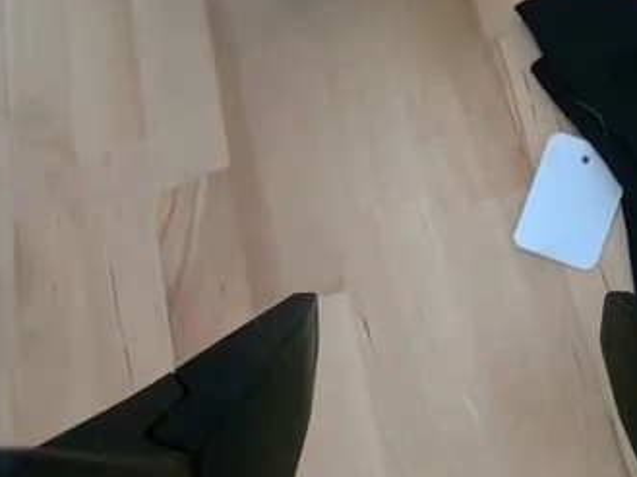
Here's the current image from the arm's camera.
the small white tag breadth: 0.035 meters
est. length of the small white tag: 0.050 meters
